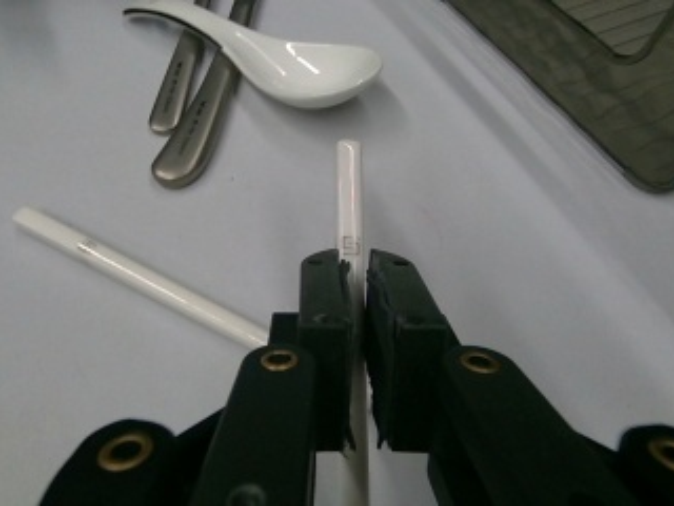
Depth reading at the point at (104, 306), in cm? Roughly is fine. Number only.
14
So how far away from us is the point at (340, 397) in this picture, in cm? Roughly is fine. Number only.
7
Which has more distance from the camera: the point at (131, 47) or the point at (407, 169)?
point at (131, 47)
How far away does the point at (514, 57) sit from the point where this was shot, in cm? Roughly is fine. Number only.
20
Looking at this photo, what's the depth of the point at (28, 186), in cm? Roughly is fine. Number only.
16
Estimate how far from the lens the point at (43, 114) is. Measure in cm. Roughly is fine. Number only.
18
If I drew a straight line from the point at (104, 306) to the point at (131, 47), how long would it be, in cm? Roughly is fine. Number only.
13
